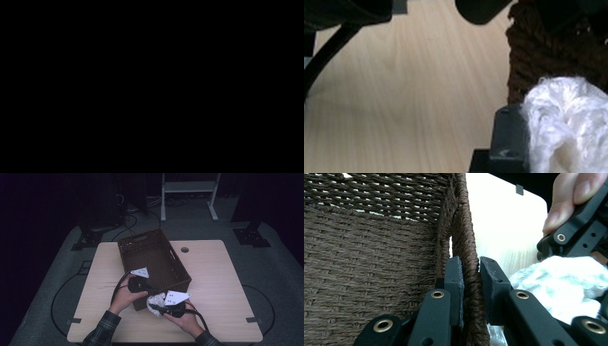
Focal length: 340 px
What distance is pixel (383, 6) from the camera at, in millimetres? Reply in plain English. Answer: The depth of pixel (383, 6) is 210 mm.
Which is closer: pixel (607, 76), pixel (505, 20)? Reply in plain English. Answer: Looking at pixel (607, 76) and pixel (505, 20), the camera sits closer to pixel (607, 76).
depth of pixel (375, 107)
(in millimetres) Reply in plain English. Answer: Pixel (375, 107) is at a depth of 287 mm.
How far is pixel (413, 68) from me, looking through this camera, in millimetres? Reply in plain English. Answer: Measured from the camera, pixel (413, 68) is 328 mm away.
